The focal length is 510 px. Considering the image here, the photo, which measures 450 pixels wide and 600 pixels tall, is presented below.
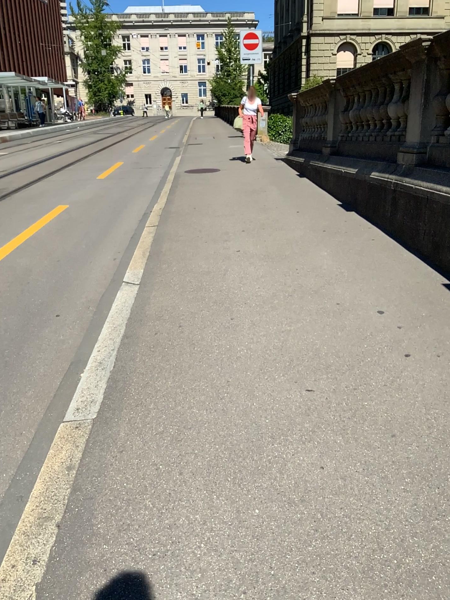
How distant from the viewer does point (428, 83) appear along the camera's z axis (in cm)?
455

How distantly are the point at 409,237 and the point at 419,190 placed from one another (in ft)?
1.32

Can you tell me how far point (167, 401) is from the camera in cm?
240

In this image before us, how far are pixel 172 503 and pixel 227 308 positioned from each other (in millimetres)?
1732

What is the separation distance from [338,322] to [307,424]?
3.51 ft

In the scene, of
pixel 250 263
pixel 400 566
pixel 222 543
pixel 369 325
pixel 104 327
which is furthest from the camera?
pixel 250 263

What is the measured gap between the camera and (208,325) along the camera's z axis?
124 inches

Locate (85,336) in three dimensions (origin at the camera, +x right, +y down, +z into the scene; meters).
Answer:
(-0.92, 0.24, 3.32)

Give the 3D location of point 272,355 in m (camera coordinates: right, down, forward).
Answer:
(0.26, 0.30, 2.75)

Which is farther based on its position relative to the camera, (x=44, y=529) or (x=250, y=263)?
(x=250, y=263)

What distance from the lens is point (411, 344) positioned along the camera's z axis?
2811 mm

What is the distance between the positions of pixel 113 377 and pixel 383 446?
4.58 ft

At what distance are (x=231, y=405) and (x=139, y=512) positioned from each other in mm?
713

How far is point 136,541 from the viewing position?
164 cm

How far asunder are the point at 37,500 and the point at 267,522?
85 cm

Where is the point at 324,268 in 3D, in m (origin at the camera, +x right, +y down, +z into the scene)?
(0.78, -0.25, 3.99)

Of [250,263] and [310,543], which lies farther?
[250,263]

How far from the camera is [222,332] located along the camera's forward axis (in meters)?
3.05

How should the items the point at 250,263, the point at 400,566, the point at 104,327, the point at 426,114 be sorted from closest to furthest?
1. the point at 400,566
2. the point at 104,327
3. the point at 250,263
4. the point at 426,114

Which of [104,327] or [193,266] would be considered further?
[193,266]

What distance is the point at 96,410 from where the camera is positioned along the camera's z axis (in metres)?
2.36

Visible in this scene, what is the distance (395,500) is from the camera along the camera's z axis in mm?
1738

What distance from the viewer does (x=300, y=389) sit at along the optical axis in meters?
2.43
